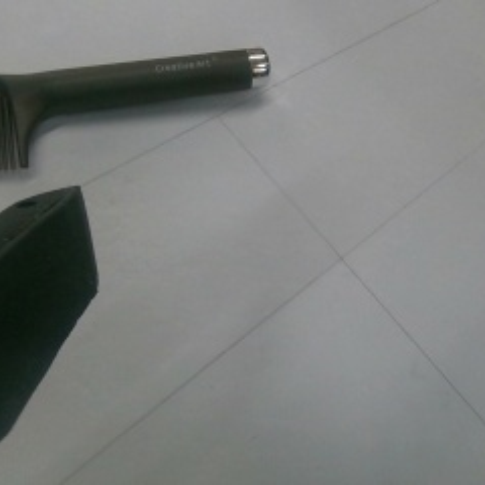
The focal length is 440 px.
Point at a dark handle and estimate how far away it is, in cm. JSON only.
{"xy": [81, 89], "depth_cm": 19.1}
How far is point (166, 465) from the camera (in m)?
0.153
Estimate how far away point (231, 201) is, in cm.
19.8
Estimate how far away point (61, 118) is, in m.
0.197
